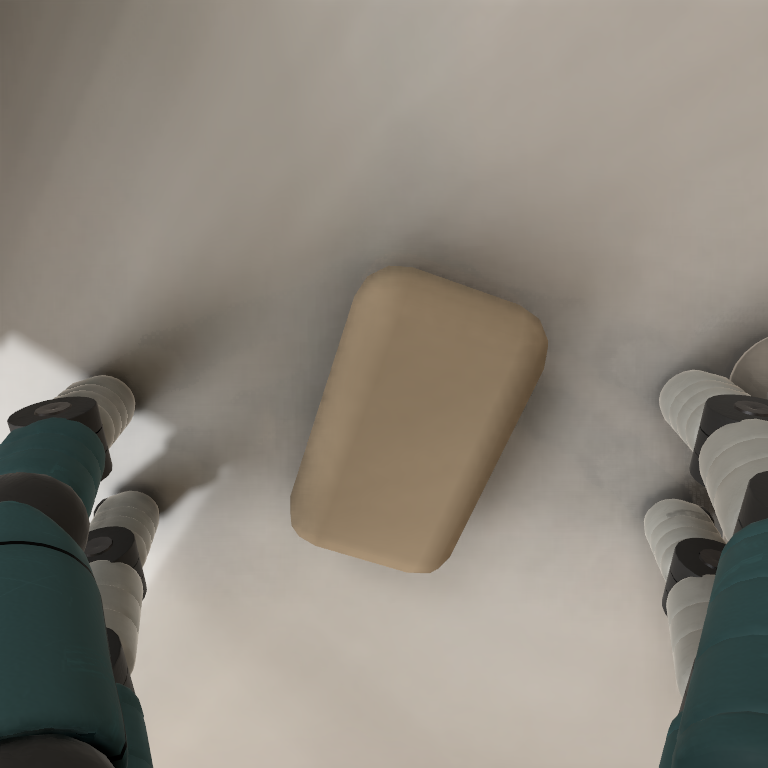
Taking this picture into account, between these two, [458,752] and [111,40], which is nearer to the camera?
[111,40]

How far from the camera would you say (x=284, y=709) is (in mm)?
179

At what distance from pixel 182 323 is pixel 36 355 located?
41mm

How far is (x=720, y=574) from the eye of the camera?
0.213 feet

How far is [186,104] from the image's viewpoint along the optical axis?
10.7 centimetres

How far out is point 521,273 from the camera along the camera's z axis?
0.386ft

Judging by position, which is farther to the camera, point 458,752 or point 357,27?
point 458,752

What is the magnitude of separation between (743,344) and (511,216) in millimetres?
66

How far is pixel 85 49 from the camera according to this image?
0.103 meters

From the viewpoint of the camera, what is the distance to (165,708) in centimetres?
18.1

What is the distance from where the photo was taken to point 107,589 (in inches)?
4.18

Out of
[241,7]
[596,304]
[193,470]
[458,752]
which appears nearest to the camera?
[241,7]

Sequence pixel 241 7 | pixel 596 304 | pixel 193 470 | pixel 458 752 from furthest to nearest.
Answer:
pixel 458 752 > pixel 193 470 > pixel 596 304 > pixel 241 7

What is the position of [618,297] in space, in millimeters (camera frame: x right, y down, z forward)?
(56, -21, 119)

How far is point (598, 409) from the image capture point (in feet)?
0.427

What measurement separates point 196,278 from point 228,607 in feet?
0.346

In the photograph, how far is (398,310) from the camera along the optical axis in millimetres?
101

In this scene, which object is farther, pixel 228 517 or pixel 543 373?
pixel 228 517

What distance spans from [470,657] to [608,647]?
0.146 ft

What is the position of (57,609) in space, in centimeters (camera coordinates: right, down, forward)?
(-3.6, 2.5, 5.5)

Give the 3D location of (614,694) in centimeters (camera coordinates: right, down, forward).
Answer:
(7.8, 10.5, 17.0)

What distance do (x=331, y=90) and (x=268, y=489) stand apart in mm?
102

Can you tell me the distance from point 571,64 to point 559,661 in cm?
17.0
